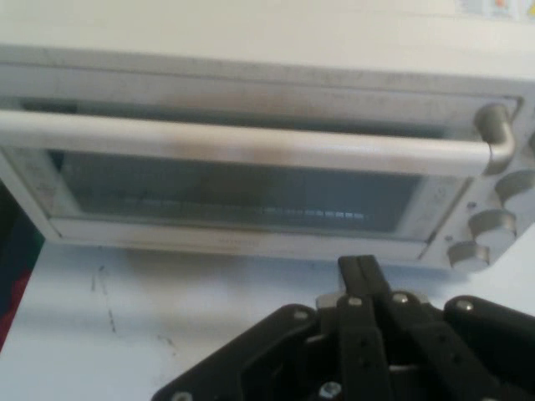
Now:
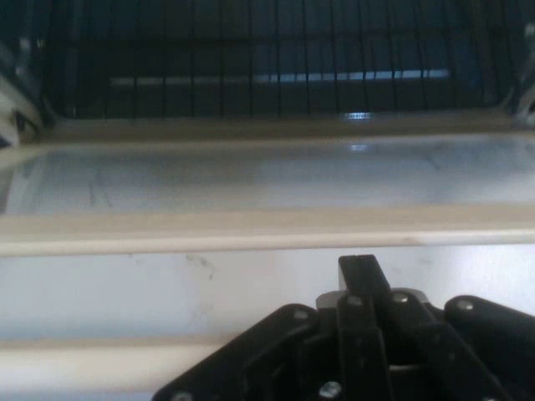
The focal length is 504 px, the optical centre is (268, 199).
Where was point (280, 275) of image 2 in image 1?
hidden
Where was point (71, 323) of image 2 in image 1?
[57, 378]
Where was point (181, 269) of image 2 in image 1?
[151, 343]
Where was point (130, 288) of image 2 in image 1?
[108, 354]
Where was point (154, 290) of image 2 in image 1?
[127, 357]
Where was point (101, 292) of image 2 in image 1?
[85, 355]
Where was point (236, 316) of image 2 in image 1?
hidden
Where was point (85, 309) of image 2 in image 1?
[70, 368]
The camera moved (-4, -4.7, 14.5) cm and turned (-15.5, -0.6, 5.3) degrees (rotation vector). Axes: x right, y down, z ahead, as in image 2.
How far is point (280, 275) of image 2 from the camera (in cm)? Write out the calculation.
Same point in image 1: hidden, so can't triangulate
Depth ≈ 44.1 cm
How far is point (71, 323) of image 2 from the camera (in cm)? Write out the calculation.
Same point in image 1: (57, 378)
Lens distortion: small
Corrected for the turn = (57, 378) rotated by (15.5, 0.6, -5.3) degrees = (86, 251)
Parallax in y = 251 - 323 = -72 px
Pixels from centre = 251 - 199 = 52 px
Depth = (focal length · move down - pixels from centre · move ahead) / parallax = (504 · (-4.7) - 52 · 14.5) / (-72) = (-2368.8 - 754) / (-72) = -3122.8 / (-72) = 43.4 cm
